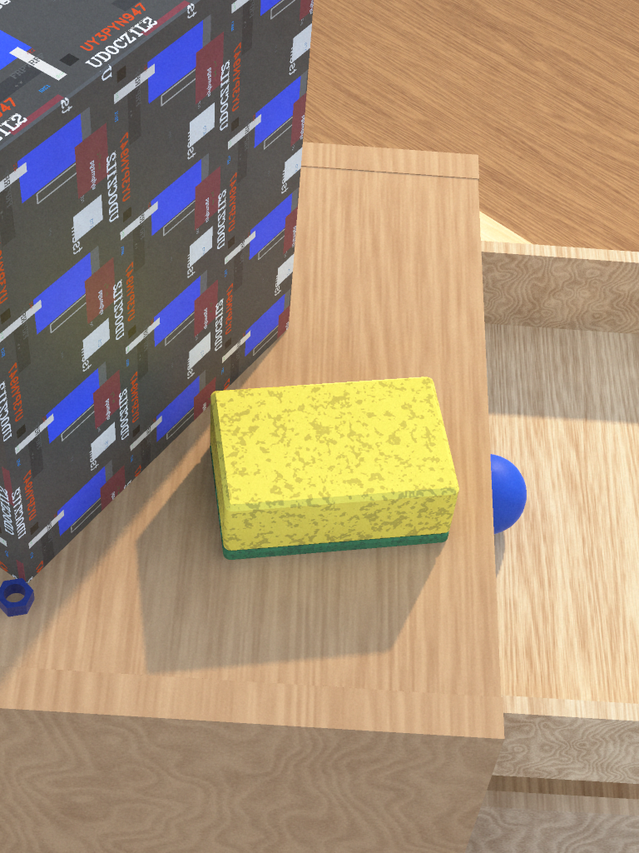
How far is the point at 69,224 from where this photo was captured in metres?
0.51

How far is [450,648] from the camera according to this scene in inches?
24.29

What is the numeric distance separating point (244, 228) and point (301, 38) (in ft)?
0.27

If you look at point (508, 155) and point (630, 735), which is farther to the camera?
point (508, 155)

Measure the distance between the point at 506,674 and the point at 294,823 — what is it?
12.2cm

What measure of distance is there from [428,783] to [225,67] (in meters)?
0.29

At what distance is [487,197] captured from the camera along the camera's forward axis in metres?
2.83

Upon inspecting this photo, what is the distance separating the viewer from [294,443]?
24.71 inches

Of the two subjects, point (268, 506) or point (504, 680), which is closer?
point (268, 506)

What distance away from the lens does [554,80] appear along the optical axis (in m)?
3.05

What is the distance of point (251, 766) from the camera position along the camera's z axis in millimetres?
619

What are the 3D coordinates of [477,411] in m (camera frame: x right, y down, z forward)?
(0.070, -0.007, 0.693)

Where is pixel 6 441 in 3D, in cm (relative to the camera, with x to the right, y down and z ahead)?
(-11.1, 0.5, 54.8)

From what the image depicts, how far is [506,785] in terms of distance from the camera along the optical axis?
0.77m

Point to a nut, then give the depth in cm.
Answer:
(12, 589), 61.6 cm

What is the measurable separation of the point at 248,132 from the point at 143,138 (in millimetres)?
71

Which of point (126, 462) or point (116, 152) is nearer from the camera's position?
point (116, 152)

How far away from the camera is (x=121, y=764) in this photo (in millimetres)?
621
